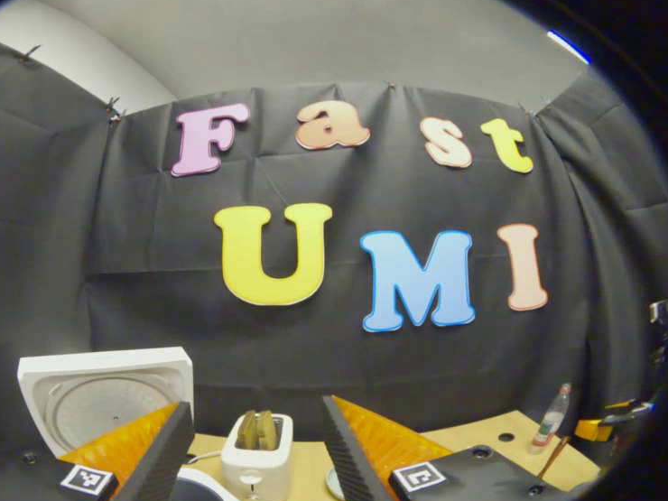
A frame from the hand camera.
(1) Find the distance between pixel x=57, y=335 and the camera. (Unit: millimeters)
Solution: 542
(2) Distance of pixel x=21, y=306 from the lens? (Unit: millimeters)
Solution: 424
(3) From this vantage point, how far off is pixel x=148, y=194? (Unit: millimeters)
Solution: 835
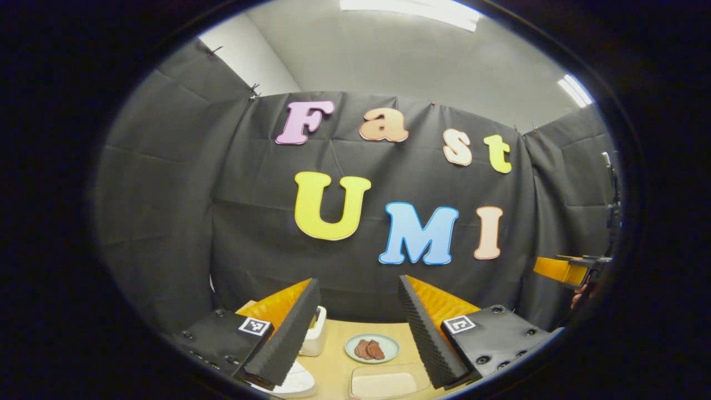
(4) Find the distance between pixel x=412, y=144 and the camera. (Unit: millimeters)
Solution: 693
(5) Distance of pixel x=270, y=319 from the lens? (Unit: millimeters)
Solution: 71
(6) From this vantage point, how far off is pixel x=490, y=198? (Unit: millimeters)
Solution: 612
